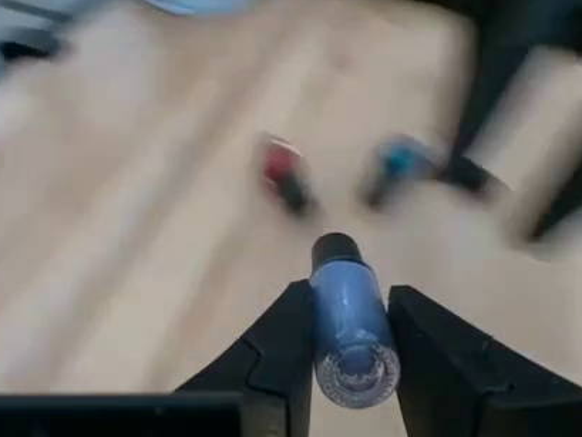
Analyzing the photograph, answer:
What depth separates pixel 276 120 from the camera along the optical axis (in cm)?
33.2

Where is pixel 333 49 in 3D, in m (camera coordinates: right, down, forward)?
(0.038, -0.148, 0.402)

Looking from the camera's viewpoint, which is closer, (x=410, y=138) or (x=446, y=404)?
(x=446, y=404)

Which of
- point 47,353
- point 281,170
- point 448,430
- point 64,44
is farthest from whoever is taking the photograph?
point 64,44

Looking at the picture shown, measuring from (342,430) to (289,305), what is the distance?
129mm

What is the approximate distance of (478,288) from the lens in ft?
0.809

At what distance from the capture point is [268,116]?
0.336 metres

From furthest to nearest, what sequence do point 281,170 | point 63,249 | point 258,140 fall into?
point 258,140, point 281,170, point 63,249

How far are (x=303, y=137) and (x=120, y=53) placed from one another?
7.00 inches

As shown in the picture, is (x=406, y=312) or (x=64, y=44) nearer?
(x=406, y=312)

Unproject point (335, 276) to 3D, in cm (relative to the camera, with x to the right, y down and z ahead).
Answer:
(1.0, 1.3, 10.4)

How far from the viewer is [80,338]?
21.7cm

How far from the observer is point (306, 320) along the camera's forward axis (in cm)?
8.4

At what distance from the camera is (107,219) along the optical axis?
26.5cm

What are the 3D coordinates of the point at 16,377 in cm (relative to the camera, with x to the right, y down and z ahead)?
(-12.0, 7.0, 20.4)

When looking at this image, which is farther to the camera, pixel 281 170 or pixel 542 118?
pixel 542 118

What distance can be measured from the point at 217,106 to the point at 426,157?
6.08 inches

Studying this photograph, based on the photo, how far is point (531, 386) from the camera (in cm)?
6.0

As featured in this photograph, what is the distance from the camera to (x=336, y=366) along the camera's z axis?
3.26 inches

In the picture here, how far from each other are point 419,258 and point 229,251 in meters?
0.106

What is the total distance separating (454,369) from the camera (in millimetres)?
66

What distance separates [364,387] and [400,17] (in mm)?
437

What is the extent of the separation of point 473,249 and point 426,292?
0.045 m
